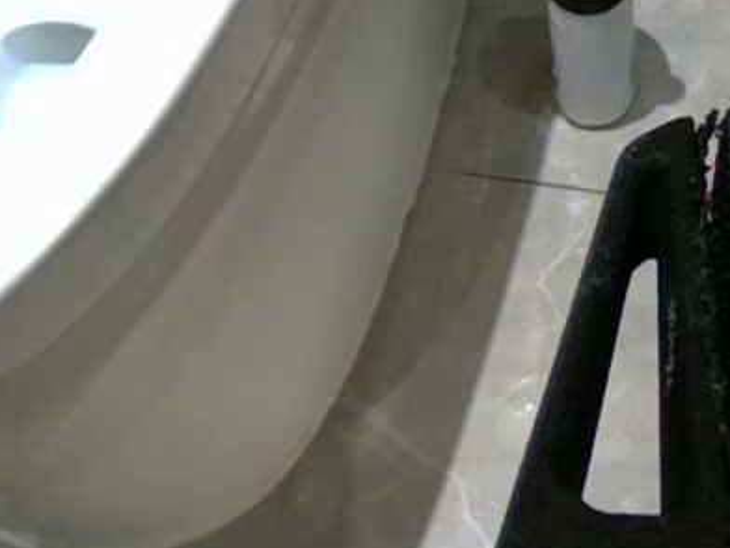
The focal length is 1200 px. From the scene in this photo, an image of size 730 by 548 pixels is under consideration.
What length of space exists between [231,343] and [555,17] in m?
0.315

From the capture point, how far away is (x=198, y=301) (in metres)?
0.599

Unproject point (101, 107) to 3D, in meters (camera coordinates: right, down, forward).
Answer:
(-0.090, -0.059, 0.442)

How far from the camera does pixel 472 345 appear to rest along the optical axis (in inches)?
32.31

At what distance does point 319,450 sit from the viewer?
805 millimetres

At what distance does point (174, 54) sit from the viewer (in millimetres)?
450

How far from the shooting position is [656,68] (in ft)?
2.987

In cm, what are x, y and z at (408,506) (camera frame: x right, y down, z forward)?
(3.0, 14.6, 77.2)

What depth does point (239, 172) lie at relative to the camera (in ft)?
1.785

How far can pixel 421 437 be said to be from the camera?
0.794 meters

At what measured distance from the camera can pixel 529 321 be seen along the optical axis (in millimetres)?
821

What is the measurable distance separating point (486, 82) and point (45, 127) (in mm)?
546

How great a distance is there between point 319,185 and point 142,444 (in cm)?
18.1

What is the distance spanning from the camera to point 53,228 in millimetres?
416

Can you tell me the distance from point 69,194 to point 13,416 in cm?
10.5

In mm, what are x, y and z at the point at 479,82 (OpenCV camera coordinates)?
(91, -150, 939)
